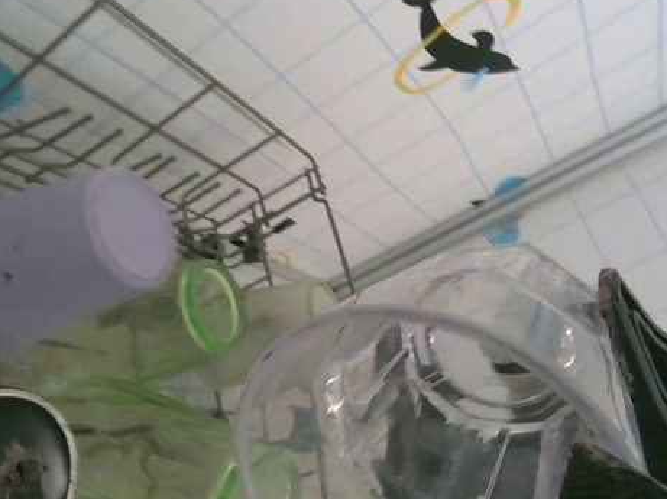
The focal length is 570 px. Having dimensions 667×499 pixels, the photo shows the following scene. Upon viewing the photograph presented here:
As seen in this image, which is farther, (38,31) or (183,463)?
(38,31)

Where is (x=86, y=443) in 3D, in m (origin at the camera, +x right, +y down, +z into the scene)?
(-0.138, 0.108, 0.300)

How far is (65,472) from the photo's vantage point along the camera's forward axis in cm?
22.0

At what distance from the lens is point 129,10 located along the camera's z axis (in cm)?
41.2

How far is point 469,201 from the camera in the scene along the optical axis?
2.760ft

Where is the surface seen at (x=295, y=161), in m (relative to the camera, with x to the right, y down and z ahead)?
(-0.042, -0.097, 0.633)

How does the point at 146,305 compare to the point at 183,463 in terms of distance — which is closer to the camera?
the point at 183,463

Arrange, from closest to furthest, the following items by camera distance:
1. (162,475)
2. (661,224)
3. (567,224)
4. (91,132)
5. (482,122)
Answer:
(162,475)
(91,132)
(482,122)
(661,224)
(567,224)

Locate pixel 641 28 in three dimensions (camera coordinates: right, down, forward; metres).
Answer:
(0.317, -0.227, 0.616)

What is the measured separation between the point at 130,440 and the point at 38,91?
0.990ft

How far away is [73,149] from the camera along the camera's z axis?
502 mm

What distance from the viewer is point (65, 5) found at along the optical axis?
392 mm

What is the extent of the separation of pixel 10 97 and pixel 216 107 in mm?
171

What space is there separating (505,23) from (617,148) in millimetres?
325

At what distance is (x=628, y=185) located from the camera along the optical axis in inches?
31.10

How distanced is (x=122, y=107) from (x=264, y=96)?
0.420 feet

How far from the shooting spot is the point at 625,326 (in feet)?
0.478

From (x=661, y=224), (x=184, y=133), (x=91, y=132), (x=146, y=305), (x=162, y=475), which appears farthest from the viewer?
(x=661, y=224)

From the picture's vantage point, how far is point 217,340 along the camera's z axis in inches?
14.04

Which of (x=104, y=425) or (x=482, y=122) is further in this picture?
(x=482, y=122)

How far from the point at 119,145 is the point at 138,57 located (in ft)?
0.324

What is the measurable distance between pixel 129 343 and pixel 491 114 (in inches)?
19.44

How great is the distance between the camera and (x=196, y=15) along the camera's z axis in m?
0.433
